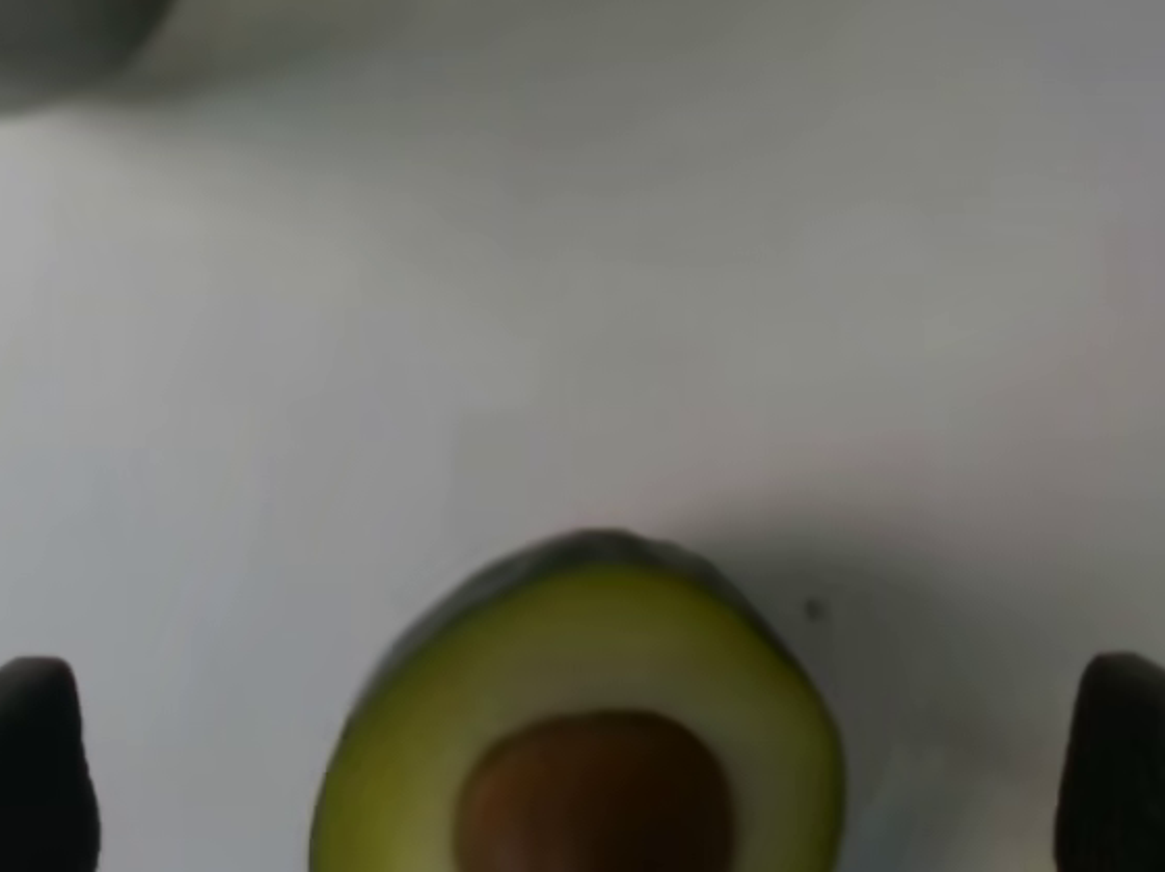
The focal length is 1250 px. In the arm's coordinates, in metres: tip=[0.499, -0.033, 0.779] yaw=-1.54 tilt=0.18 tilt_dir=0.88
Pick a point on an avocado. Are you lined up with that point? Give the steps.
Avocado: at (576, 644)
Where the gripper would land: (589, 608)
Offset right in the picture: about -0.001 m
Offset up in the picture: about -0.004 m
Picture right, in the arm's axes = (cos(yaw), sin(yaw)) = (cos(-1.54), sin(-1.54)) = (0.031, -1.000)
Picture up, in the arm's axes = (-sin(yaw), cos(yaw)) = (1.000, 0.031)
Move = offset right * picture right + offset up * picture up = -0.001 * (0.031, -1.000) + (-0.004) * (1.000, 0.031) = (-0.004, 0.001) m
Goal = tip + move = (0.499, -0.033) + (-0.004, 0.001) = (0.495, -0.032) m
Distance to move = sqrt((-0.004)^2 + 0.001^2) = 0.004 m
Lined up (within 0.02 m)? 0.004 < 0.02, so yes
